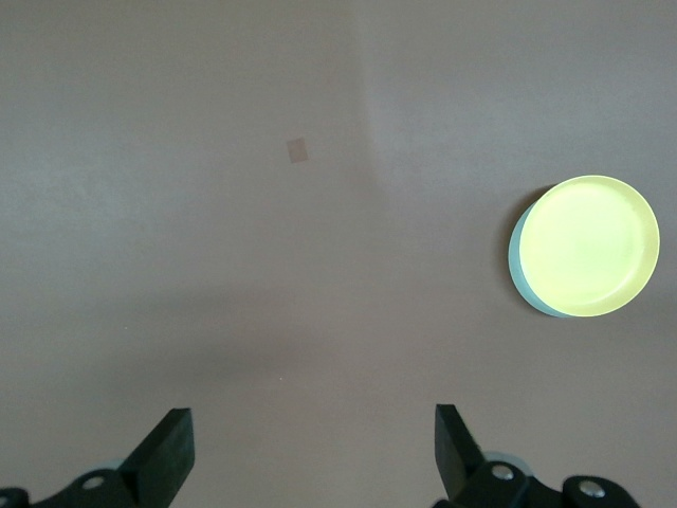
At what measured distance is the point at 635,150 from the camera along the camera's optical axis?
1.817 feet

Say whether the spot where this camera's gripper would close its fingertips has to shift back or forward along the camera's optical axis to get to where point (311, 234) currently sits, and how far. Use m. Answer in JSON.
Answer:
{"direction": "forward", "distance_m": 0.398}

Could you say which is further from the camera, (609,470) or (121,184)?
(609,470)

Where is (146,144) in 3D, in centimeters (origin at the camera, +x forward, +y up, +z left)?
(54.7, 15.3, 26.2)

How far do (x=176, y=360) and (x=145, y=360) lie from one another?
4.4cm

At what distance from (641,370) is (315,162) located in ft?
1.820

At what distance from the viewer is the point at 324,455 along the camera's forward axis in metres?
0.599

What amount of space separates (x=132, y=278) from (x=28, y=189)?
0.183 meters

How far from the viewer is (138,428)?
59.2cm

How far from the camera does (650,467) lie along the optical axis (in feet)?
1.987

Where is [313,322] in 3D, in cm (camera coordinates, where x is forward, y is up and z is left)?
(57.6, -8.9, 4.0)

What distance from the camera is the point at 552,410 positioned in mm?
595

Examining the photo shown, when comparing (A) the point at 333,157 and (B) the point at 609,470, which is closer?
(A) the point at 333,157

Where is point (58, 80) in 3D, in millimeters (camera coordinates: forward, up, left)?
(537, 235, 374)

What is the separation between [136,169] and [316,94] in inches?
10.33

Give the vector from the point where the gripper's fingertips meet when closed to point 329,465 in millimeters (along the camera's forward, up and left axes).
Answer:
(437, -242, 8)

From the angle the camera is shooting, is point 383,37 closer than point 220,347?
Yes

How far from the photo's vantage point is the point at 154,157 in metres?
0.549

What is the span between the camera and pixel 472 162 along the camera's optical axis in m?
0.554

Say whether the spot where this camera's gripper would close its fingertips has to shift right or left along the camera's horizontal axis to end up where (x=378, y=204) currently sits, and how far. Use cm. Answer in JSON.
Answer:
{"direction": "right", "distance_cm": 6.0}

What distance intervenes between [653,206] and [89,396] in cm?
84.1

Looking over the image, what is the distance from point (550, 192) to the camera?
523mm

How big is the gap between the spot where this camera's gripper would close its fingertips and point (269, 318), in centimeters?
42.1

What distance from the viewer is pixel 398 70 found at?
0.539 meters

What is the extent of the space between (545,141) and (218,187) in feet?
1.466
